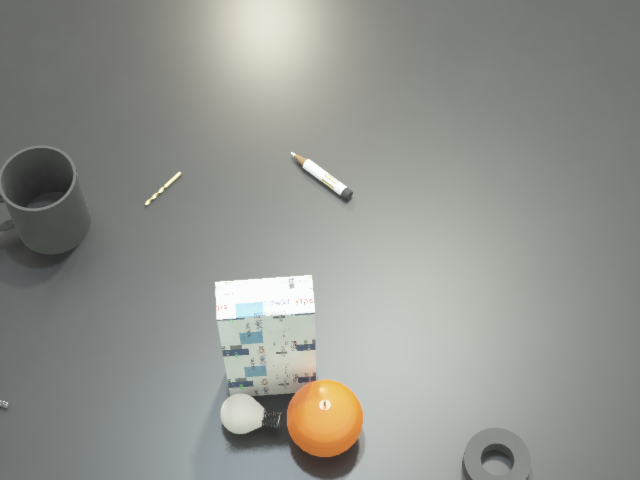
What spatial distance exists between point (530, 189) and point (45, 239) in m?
0.521

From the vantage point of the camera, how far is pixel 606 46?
1409 millimetres

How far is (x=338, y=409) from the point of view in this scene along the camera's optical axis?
1116 millimetres

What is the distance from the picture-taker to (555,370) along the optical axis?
120.6cm

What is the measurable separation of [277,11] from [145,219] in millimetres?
320

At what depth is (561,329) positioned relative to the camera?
1228mm

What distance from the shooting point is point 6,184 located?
1.234 metres

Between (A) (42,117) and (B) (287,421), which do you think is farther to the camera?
(A) (42,117)

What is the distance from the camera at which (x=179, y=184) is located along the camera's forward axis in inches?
51.82

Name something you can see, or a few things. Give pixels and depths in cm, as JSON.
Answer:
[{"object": "marker", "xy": [324, 177], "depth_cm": 130.7}, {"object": "bulb", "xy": [247, 414], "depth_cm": 114.5}]

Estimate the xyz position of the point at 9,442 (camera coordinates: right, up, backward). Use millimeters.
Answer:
(-302, -197, -1170)

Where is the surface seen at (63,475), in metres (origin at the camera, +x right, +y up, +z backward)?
(-0.246, -0.226, -1.153)

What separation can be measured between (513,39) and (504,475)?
541 millimetres

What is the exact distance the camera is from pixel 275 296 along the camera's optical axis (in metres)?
1.048

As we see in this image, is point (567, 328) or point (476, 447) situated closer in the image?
point (476, 447)

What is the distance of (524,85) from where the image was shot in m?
1.382

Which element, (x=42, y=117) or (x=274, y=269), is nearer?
(x=274, y=269)

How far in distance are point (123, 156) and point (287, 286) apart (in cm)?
36.5
